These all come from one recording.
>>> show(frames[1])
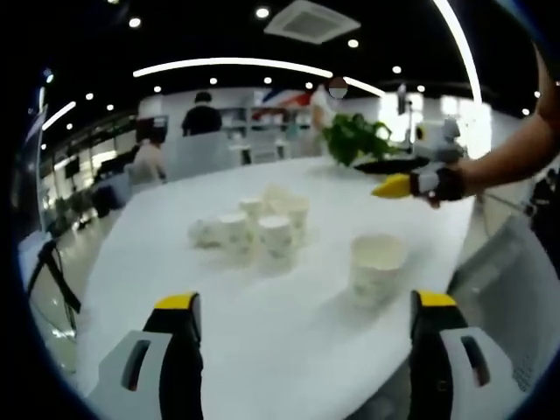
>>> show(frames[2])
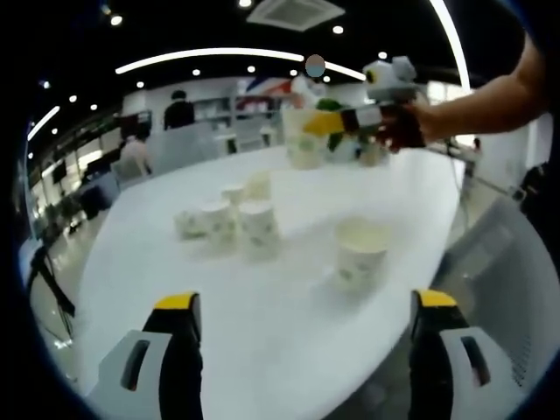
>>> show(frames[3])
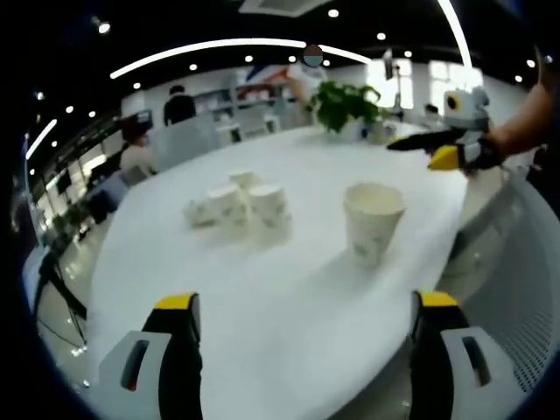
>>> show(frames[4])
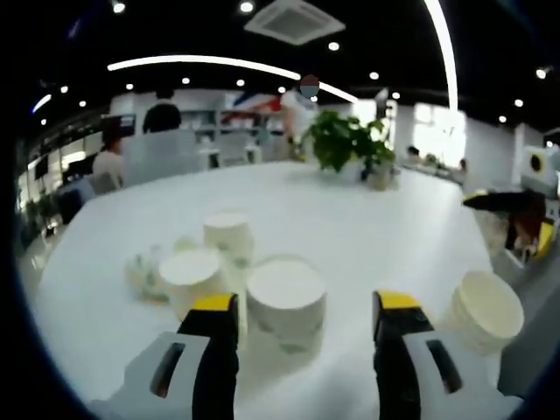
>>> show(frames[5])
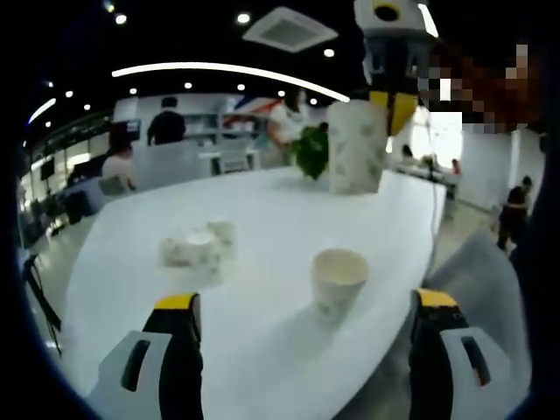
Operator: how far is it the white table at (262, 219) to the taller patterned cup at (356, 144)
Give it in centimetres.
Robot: 43.8 centimeters
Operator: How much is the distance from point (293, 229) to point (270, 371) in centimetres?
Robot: 37.2 centimeters
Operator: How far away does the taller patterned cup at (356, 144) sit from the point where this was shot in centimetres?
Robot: 15.2 centimeters
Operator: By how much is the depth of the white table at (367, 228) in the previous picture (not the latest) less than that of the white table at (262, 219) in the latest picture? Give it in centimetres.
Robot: 17.7 centimeters
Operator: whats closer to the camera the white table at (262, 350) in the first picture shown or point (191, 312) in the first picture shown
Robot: point (191, 312) in the first picture shown
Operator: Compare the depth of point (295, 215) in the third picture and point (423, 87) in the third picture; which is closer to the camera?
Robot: point (295, 215) in the third picture
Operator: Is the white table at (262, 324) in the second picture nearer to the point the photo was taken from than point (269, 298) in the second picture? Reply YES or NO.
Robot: YES
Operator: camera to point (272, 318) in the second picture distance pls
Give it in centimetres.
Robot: 19.7 centimeters
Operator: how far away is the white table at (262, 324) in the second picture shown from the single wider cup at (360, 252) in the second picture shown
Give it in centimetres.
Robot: 14.0 centimeters
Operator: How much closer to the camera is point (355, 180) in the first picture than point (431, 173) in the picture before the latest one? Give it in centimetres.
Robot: 169.6 centimeters
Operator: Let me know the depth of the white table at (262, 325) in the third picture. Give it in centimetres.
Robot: 17.6 centimeters
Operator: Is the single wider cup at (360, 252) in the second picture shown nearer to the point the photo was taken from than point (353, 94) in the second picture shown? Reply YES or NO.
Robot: YES
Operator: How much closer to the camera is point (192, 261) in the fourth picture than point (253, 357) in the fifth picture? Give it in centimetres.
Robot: 5.7 centimeters
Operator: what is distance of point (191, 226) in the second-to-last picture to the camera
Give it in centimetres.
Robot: 33.9 centimeters
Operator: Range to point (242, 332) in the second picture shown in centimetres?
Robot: 17.8 centimeters
